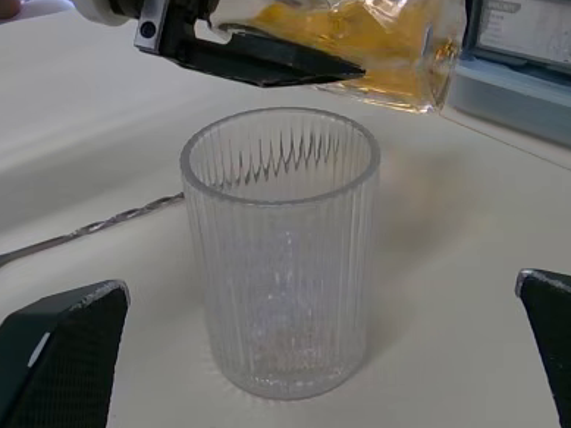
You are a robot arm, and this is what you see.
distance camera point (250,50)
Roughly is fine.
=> 23 centimetres.
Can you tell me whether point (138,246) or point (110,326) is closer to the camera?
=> Point (110,326).
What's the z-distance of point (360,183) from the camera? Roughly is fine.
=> 18 centimetres.
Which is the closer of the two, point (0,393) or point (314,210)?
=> Point (0,393).
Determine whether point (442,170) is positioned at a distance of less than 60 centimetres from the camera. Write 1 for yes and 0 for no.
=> 1
